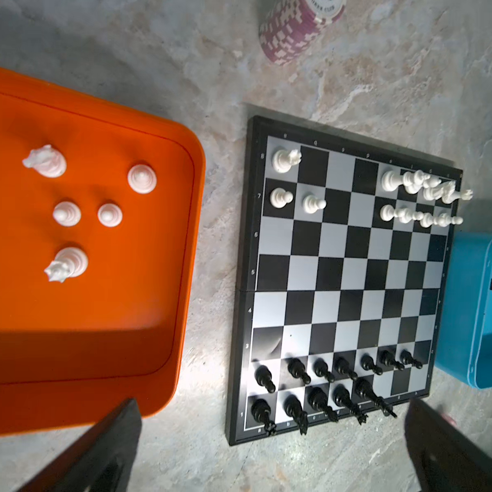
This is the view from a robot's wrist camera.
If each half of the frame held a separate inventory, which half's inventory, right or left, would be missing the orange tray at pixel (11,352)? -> right
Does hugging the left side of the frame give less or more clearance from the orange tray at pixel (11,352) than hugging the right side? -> less
